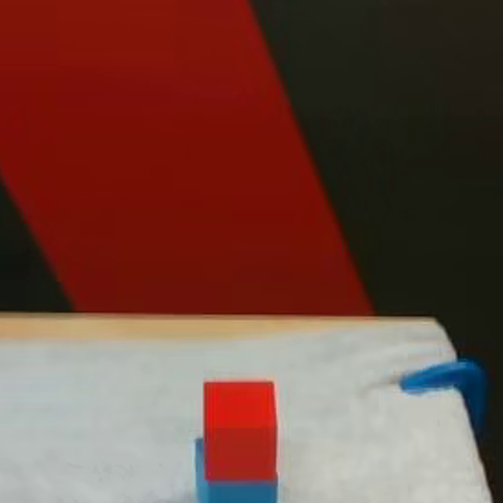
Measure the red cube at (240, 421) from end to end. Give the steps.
Physical size ≈ 5.3 cm
Opposite edges: (240, 381), (240, 480)
Size in the image = 480 - 381 = 99 px
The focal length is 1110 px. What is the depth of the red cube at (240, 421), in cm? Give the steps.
Distance = focal length · physical size / size in the image = 1110 · 5.3 / 99 = 59.4 cm
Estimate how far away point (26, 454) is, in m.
0.67
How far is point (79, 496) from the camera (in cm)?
64.3
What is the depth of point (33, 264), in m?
1.13
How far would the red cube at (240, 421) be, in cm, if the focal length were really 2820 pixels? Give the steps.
Distance = focal length · physical size / size in the image = 2820 · 5.3 / 99 = 151.0 cm
